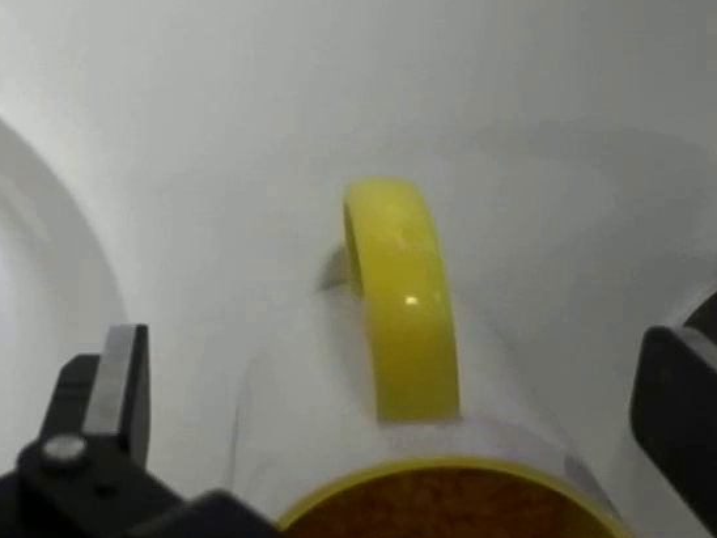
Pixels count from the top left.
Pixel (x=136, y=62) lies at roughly 22.3 cm from the camera.
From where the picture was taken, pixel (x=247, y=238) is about 24.1 cm away.
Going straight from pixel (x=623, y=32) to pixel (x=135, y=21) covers 12.1 cm.
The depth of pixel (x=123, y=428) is 12.0 cm.
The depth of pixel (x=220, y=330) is 24.9 cm.
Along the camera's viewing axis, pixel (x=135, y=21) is 22.0 cm out.
